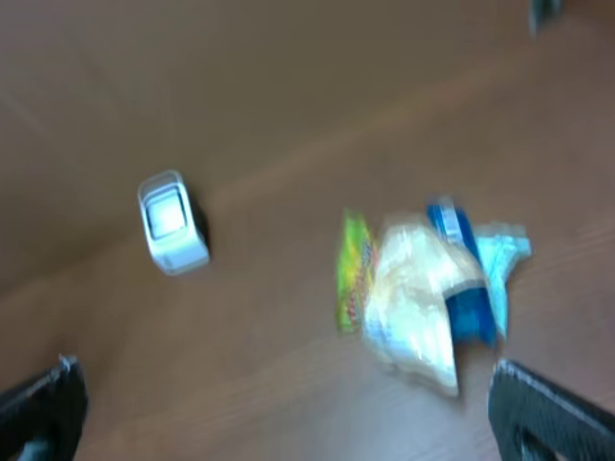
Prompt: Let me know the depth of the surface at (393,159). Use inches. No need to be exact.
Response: 27 inches

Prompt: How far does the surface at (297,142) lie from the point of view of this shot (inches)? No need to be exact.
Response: 31 inches

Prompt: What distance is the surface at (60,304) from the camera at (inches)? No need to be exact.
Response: 30 inches

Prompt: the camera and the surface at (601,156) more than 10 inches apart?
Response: Yes

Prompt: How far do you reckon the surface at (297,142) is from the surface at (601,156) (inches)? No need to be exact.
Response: 18 inches

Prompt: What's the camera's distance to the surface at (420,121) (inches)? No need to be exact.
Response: 28 inches

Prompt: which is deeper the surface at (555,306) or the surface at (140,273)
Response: The surface at (140,273)

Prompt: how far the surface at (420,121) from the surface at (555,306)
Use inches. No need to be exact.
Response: 14 inches

